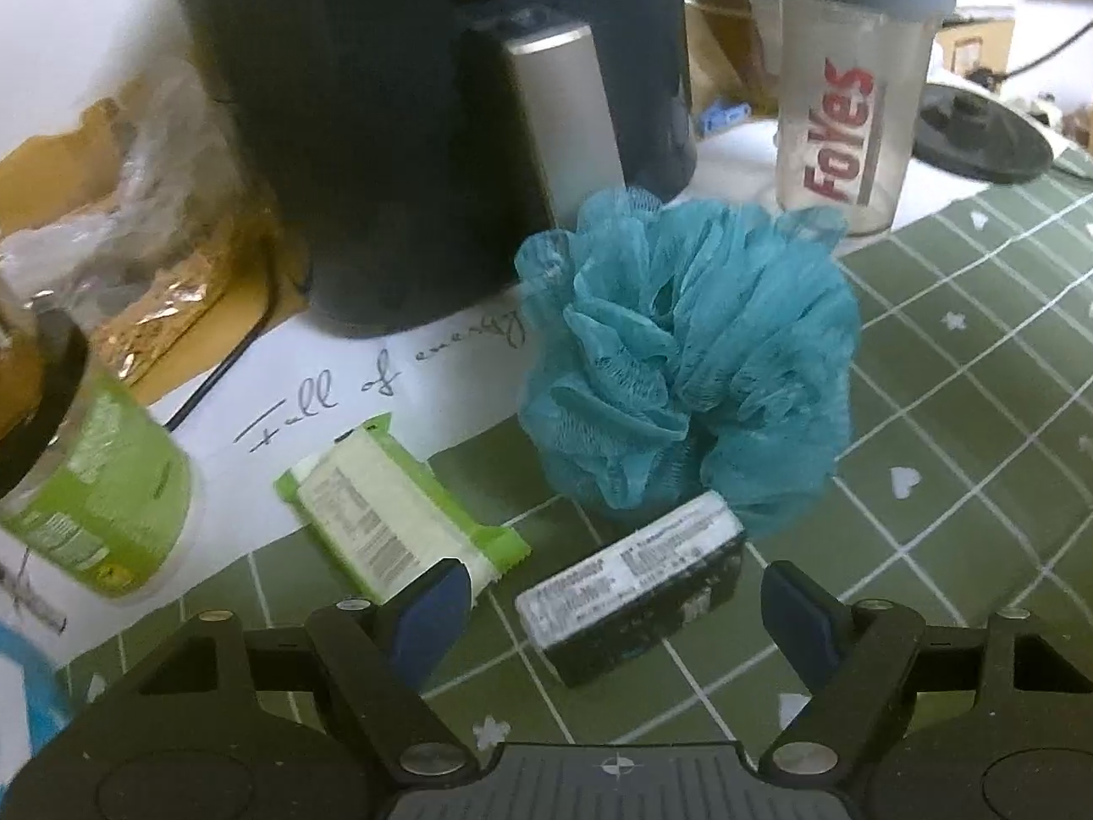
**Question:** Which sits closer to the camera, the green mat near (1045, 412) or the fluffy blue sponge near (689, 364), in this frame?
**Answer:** I'd say the fluffy blue sponge.

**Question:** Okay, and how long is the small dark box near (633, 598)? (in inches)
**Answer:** About 2.8 inches, I think.

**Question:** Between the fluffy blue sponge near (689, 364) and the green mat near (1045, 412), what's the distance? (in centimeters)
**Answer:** Close to 20.2 centimeters.

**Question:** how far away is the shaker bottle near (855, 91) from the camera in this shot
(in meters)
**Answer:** Its depth is about 0.247 meters.

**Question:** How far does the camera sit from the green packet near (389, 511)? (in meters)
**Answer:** Approximately 0.238 meters.

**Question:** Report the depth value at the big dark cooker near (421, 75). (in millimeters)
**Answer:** About 211 millimeters.

